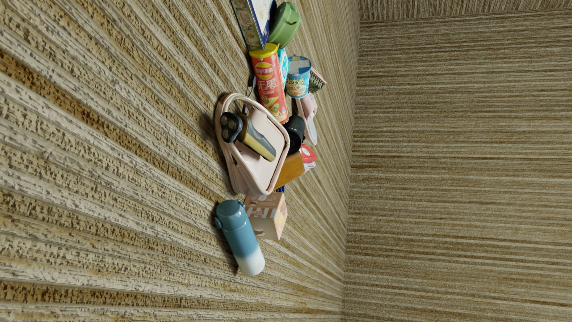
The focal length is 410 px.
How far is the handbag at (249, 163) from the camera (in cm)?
92.6
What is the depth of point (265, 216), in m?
0.978
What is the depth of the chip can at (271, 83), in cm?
107.9
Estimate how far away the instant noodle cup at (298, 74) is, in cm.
132.1
